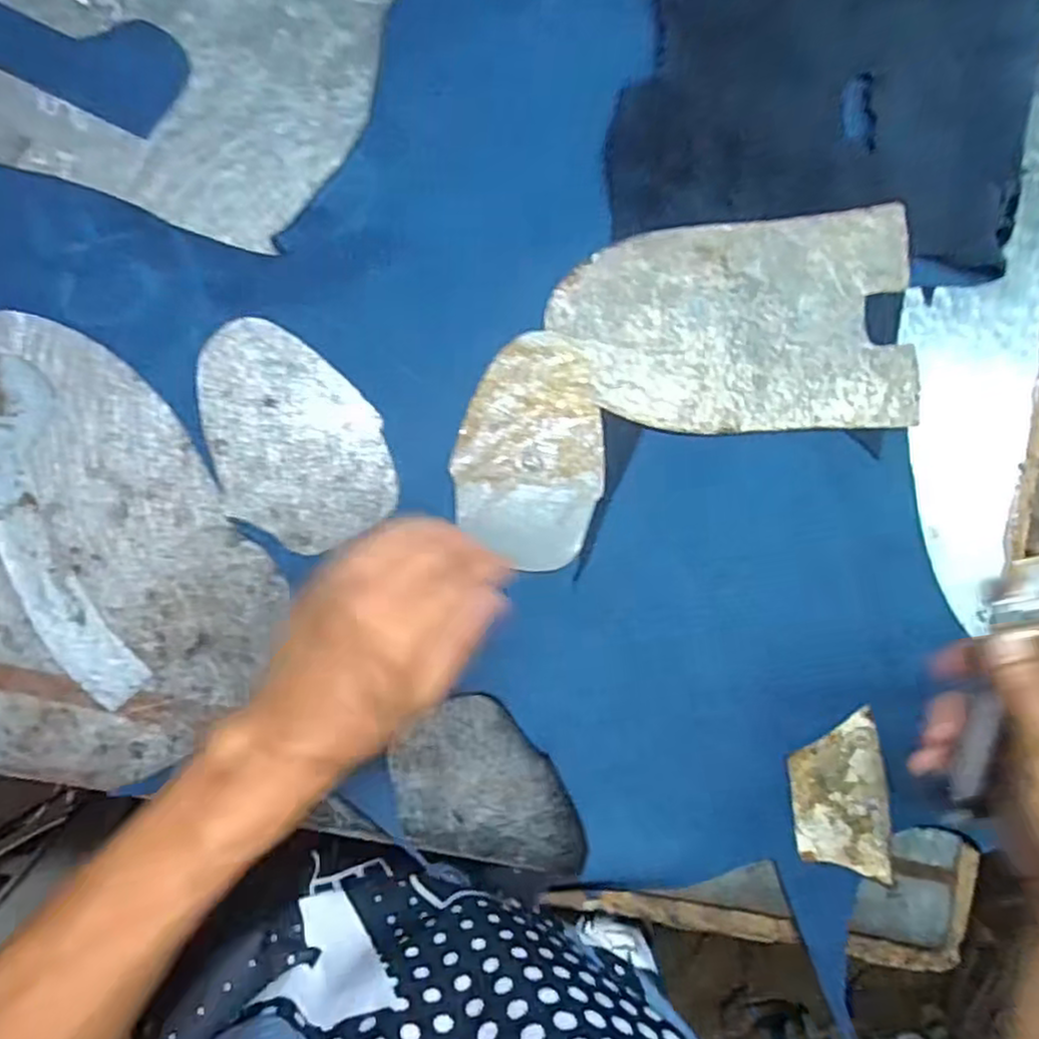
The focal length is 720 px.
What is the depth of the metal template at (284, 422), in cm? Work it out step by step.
Edges: (296, 337), (296, 554)
Actual size: about 13.4 cm
Size in the image = 554 - 337 = 217 px
Depth = focal length * actual size / size in the image = 720 * 13.4 / 217 = 44.5 cm
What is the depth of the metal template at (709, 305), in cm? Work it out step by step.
Edges: (544, 312), (908, 284)
Actual size: about 24.2 cm
Size in the image = sqrt((908 - 544)^2 + (312 - 284)^2) = 365 px
Depth = focal length * actual size / size in the image = 720 * 24.2 / 365 = 47.7 cm
